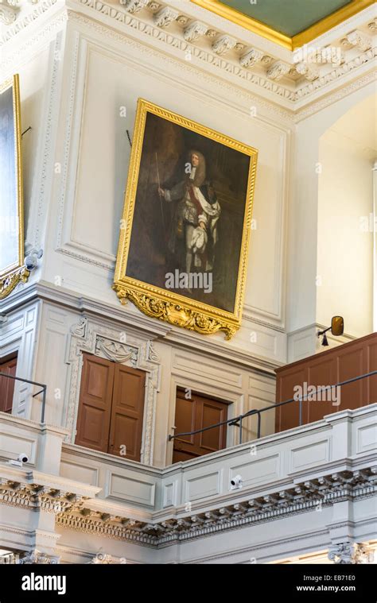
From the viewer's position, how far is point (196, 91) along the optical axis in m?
18.0

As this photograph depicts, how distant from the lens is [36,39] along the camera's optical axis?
17.6m

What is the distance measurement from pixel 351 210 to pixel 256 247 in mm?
1753

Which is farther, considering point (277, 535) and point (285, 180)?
point (285, 180)

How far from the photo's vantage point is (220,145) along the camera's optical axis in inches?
691

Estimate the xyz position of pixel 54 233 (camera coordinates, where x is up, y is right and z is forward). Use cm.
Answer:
(92, -182, 1602)

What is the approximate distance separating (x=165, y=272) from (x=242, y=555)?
4.42 meters

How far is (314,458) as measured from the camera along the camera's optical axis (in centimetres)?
1338

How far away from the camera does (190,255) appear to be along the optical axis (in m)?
17.0

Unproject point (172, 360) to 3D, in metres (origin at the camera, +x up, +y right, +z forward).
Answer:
(-0.83, -0.23, 16.59)

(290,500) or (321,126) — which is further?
(321,126)

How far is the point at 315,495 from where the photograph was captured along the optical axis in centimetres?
1334

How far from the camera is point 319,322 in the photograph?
17.5 metres

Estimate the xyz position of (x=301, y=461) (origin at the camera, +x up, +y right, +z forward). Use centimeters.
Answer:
(-184, 130, 1352)

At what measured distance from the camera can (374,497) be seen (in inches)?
504

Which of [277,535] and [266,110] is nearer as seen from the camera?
[277,535]

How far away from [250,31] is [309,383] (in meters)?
5.68

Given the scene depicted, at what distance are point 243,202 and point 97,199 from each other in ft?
8.05

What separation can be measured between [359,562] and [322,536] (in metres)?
0.60

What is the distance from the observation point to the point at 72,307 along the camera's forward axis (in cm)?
1580

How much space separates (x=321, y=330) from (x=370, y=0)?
495cm
